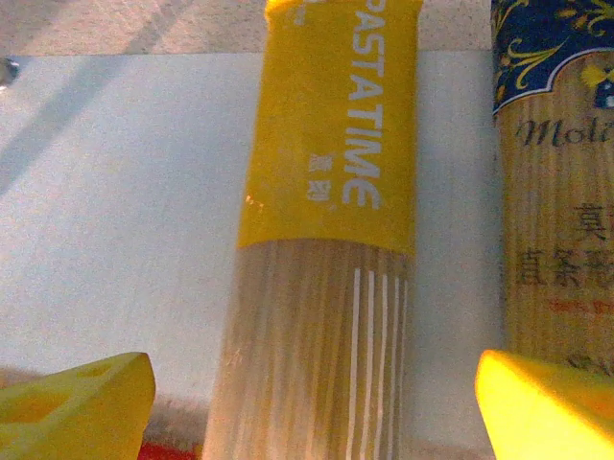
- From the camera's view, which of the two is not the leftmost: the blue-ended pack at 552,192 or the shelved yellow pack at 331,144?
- The blue-ended pack.
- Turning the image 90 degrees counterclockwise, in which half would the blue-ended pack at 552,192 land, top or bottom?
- Top.
